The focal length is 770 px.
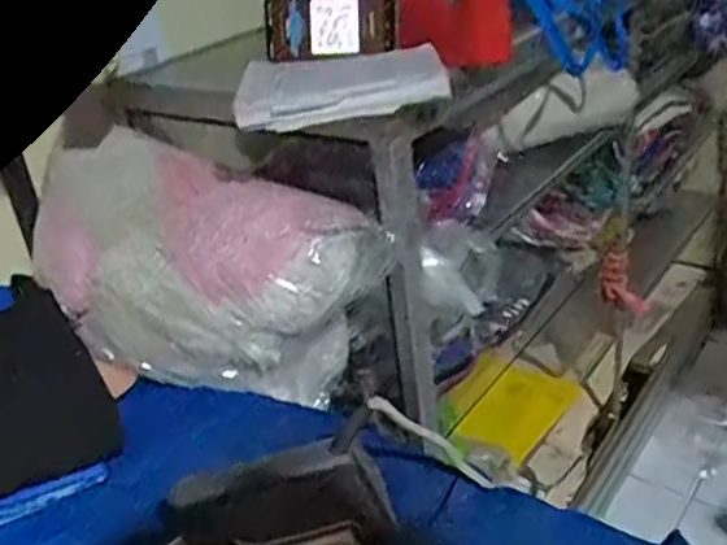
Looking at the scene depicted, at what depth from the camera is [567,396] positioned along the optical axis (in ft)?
4.870

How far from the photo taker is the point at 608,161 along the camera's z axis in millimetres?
1621

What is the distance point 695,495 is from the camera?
5.527 feet

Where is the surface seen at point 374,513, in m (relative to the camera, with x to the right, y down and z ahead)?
(0.009, 0.201, 0.646)

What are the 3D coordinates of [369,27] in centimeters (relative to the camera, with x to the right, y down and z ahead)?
(0.7, -29.3, 92.5)

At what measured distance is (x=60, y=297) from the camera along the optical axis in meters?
0.839

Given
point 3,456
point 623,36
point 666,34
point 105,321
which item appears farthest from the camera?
point 666,34

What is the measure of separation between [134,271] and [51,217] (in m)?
0.133

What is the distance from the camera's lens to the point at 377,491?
0.638 meters

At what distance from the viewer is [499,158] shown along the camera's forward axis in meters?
1.231

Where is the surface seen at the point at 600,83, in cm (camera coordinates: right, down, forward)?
(40.2, -32.0, 131.2)

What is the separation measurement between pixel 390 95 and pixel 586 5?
502mm

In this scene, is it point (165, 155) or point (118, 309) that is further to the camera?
point (165, 155)

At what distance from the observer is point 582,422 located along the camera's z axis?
5.643 feet

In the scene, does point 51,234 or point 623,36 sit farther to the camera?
point 623,36

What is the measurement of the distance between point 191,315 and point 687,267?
6.388 ft

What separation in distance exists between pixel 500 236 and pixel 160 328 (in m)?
0.876

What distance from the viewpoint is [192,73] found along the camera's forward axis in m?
1.020

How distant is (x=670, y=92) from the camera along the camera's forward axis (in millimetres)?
1641

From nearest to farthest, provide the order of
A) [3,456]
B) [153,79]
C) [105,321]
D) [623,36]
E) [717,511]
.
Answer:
[3,456] < [105,321] < [153,79] < [623,36] < [717,511]

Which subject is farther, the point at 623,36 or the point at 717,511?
the point at 717,511

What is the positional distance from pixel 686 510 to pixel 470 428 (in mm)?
552

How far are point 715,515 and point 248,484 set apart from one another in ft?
4.365
